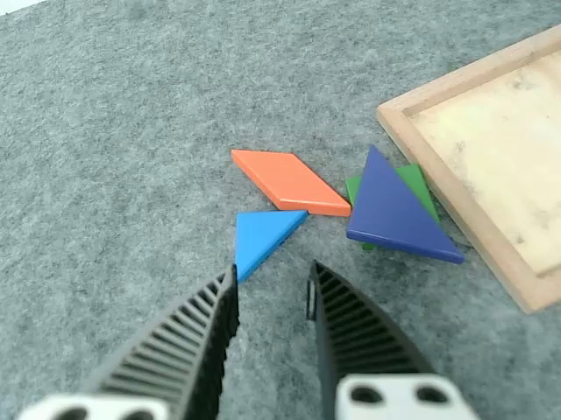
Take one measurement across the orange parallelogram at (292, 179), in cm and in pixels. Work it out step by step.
Real span ≈ 2.5 cm
Opposite edges: (272, 202), (306, 165)
Apparent span = √((306 - 272)² + (202 - 165)²) = 50 px
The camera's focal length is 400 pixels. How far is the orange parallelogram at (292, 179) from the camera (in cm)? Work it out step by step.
Distance from the camera = focal length × real span / apparent span = 400 × 2.5 / 50 = 20.0 cm
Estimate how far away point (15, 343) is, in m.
0.170
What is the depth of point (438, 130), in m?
0.188
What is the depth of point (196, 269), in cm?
17.7
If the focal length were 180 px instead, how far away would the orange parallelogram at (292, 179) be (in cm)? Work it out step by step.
Distance from the camera = focal length × real span / apparent span = 180 × 2.5 / 50 = 9.0 cm
